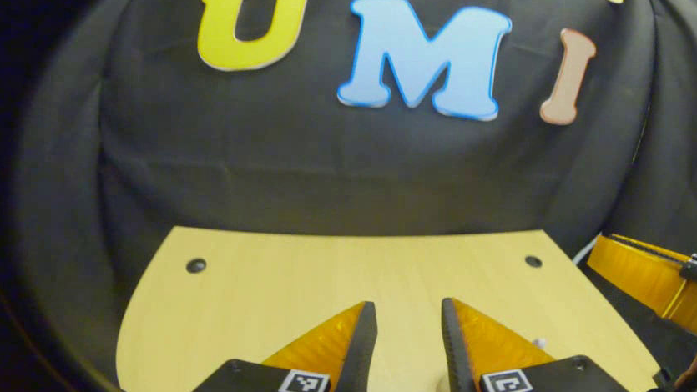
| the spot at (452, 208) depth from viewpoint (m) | 0.737 |
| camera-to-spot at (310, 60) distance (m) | 0.491 |
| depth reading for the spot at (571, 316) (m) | 0.457 |
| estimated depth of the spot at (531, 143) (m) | 0.598 |
